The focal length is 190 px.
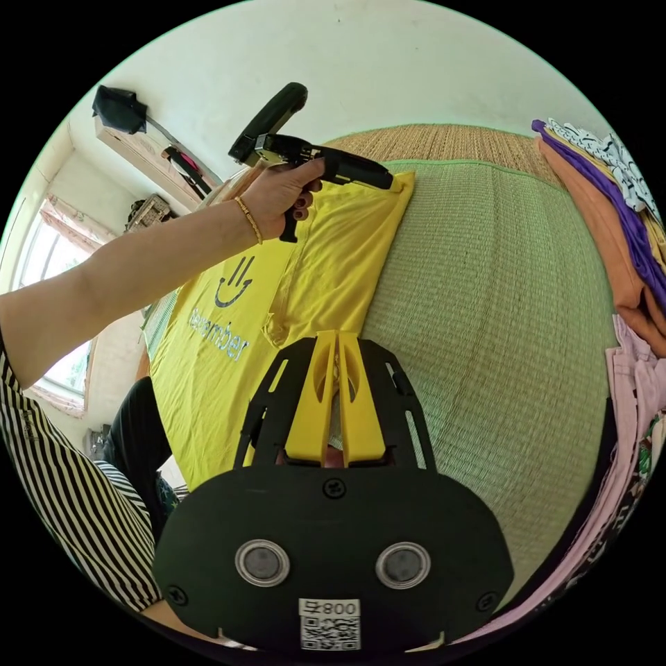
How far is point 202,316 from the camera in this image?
1.507 feet

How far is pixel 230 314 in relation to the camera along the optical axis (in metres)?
0.387

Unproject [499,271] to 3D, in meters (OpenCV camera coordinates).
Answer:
(0.192, -0.078, 0.172)

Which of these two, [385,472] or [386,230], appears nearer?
[385,472]

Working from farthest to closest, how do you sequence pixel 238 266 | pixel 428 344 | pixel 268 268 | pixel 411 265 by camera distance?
pixel 238 266 > pixel 268 268 > pixel 411 265 > pixel 428 344

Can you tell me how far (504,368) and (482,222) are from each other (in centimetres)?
20.1

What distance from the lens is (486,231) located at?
18.9cm

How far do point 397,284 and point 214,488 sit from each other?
25.1 cm

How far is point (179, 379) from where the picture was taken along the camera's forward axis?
0.411 m

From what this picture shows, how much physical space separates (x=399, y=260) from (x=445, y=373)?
0.159m

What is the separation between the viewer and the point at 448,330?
7.23 inches

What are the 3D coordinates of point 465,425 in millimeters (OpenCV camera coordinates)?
(121, 82, 147)

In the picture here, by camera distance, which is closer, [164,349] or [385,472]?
[385,472]

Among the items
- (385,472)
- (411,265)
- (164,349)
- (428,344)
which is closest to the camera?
(385,472)

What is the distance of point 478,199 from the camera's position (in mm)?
206

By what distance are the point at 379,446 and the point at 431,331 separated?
0.164 m

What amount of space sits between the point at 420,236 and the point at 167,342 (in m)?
0.819

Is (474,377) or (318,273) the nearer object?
(474,377)

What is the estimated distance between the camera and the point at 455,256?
204 mm

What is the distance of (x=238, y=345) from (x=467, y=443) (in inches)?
14.43

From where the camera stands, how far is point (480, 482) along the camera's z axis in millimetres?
119

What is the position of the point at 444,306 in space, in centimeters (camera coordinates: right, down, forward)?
(12.0, -3.5, 19.4)

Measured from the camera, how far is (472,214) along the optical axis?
0.673ft
